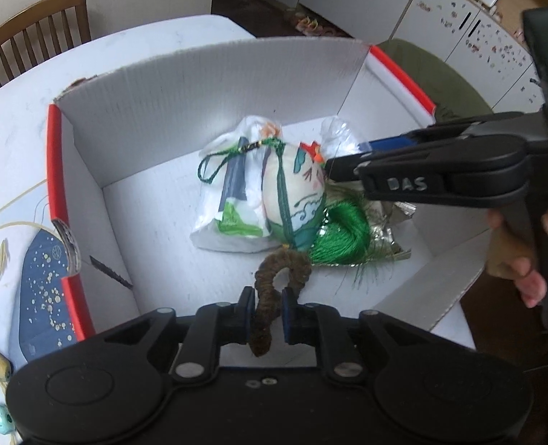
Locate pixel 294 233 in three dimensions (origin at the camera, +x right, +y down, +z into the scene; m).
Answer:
(0.013, 0.007, 0.174)

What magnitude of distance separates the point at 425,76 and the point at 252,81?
502mm

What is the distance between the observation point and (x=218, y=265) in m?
0.202

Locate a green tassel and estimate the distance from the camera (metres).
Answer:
(341, 236), 0.193 metres

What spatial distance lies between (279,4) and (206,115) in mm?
2685

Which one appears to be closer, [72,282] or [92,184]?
[72,282]

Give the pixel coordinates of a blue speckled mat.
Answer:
[41,284]

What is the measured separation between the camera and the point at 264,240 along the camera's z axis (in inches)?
7.17

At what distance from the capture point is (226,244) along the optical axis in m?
0.187

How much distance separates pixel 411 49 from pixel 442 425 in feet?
2.230

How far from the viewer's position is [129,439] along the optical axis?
0.033 metres

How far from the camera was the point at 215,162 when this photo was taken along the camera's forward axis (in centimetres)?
20.4

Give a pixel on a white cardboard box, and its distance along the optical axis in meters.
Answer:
[203, 91], 0.186 meters

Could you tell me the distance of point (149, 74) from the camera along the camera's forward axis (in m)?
0.146

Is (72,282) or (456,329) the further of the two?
(456,329)

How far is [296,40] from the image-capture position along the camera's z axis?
0.181 metres

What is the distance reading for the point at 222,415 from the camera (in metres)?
0.044

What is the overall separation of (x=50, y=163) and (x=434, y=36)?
187.4 centimetres

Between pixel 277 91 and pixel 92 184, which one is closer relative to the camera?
pixel 92 184

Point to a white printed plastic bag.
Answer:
(237, 201)

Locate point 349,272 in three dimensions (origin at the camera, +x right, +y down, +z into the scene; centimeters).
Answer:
(6.4, 4.2, 22.0)
